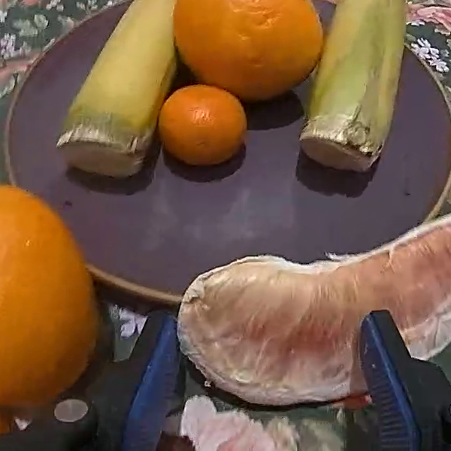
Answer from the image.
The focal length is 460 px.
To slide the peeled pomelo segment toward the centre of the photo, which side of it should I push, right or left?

right

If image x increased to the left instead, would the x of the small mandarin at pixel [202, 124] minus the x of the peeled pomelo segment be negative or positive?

positive

